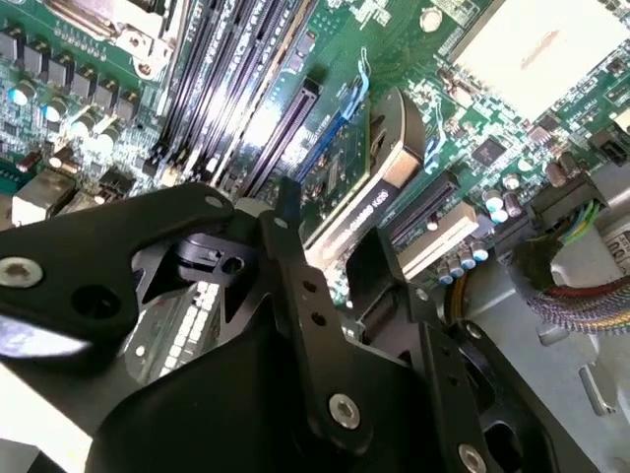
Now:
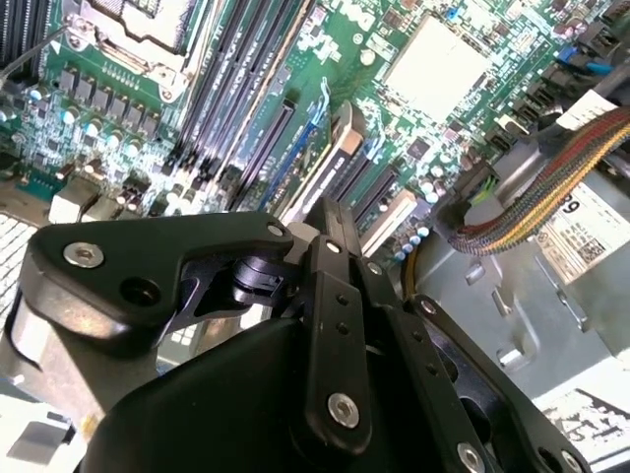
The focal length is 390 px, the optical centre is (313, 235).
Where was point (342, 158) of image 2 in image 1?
[384, 191]
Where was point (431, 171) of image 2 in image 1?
[503, 182]
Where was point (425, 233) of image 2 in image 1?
[483, 256]
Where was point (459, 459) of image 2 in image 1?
on the gripper
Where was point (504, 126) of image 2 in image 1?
[624, 127]
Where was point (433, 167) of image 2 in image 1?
[506, 176]
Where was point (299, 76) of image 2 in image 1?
[327, 46]
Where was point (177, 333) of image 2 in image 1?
hidden
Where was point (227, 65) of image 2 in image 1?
[225, 28]
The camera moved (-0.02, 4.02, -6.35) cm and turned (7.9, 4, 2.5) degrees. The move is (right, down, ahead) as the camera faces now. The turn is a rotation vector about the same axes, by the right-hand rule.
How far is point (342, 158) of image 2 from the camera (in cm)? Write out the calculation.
Match in image 1: (384, 191)
Lens distortion: small
Without the rotation = (384, 191) rotated by (-7.9, -4, -2.5) degrees = (355, 243)
Shift in y = 243 - 158 = 85 px
Pixels from centre = 243 - 235 = 8 px
Depth = (focal length * move down - pixels from centre * move ahead) / shift = (390 * 4.02 - 8 * (-6.35)) / 85 = (1567.8 - (-50.8)) / 85 = 1618.6 / 85 = 19.0 cm
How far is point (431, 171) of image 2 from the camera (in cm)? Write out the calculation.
Match in image 1: (503, 182)
Lens distortion: small
Without the rotation = (503, 182) rotated by (-7.9, -4, -2.5) degrees = (467, 230)
Shift in y = 230 - 171 = 59 px
Pixels from centre = 230 - 235 = -5 px
Depth = (focal length * move down - pixels from centre * move ahead) / shift = (390 * 4.02 - (-5) * (-6.35)) / 59 = (1567.8 - 31.75) / 59 = 1536.05 / 59 = 26.0 cm
